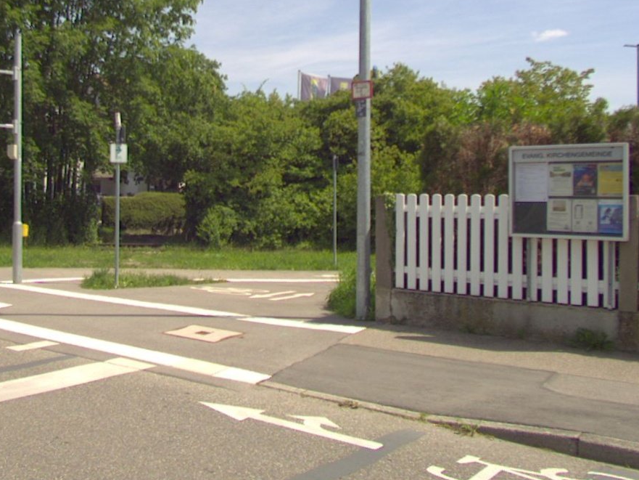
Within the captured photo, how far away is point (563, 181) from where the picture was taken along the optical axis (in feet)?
23.7

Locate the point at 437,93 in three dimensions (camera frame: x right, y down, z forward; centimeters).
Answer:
(375, -468, 2445)

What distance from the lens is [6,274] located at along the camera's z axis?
13.4 meters

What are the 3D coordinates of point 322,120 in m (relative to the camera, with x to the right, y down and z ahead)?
(0.06, -4.11, 25.94)

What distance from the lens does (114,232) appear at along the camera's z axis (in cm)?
2594

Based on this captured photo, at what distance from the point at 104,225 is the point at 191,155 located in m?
6.95

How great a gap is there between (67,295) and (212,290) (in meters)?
2.59

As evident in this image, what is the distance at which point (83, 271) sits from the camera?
14.6 m

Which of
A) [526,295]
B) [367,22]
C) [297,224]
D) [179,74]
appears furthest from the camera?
[179,74]

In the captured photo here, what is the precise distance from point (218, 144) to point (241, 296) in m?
14.0

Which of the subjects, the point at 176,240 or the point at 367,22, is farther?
the point at 176,240

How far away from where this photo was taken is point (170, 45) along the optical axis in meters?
26.6

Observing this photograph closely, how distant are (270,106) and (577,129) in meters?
17.8

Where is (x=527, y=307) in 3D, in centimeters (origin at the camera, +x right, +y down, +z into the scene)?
(195, 62, 749)

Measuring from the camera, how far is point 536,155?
7333 mm

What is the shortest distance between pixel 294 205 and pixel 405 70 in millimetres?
6613

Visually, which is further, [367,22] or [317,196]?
[317,196]

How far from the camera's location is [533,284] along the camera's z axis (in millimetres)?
7501

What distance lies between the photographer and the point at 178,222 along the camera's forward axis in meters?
29.0

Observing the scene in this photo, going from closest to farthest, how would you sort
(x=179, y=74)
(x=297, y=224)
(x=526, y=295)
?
(x=526, y=295) → (x=297, y=224) → (x=179, y=74)

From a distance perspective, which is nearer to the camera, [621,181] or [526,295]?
[621,181]

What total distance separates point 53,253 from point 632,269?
14838 mm

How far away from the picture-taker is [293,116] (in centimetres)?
2498
